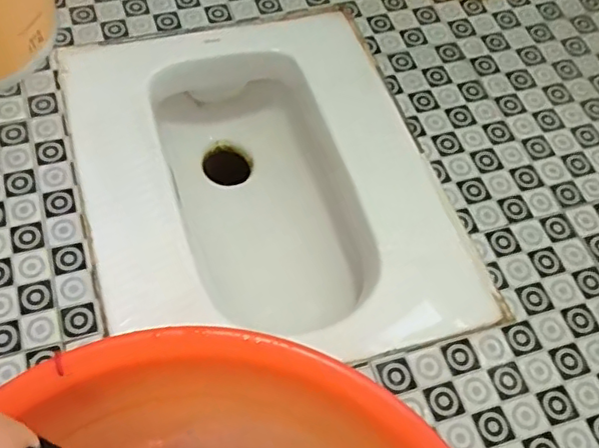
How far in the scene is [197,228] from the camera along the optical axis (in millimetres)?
886

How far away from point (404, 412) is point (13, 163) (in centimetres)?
53.7

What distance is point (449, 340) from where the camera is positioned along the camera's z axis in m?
0.630

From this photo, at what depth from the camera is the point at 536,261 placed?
2.275 feet

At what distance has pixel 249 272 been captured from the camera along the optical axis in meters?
0.829

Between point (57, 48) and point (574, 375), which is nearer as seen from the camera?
point (574, 375)

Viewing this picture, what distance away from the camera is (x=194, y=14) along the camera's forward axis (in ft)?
2.753

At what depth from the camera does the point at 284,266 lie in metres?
0.807

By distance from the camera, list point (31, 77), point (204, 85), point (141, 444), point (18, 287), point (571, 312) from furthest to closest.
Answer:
point (204, 85) > point (31, 77) > point (571, 312) > point (18, 287) > point (141, 444)

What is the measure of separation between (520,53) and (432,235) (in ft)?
1.193

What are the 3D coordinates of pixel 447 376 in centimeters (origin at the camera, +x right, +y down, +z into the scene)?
(15.5, 16.1, 60.9)

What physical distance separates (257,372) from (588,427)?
36.6 cm

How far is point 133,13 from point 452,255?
0.562 m

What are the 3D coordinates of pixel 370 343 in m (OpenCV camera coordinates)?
(0.076, 0.129, 0.620)

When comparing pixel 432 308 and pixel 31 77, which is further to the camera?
pixel 31 77

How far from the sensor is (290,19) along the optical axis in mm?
865

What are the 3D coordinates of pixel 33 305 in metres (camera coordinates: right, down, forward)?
(-0.284, 0.087, 0.591)

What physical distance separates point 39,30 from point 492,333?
661 millimetres

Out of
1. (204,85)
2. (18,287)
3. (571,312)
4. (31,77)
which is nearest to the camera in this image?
(18,287)

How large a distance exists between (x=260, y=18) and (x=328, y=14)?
101 millimetres

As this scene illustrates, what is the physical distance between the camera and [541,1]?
3.071ft

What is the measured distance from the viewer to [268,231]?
2.785 ft

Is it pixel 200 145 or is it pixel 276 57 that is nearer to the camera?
pixel 276 57
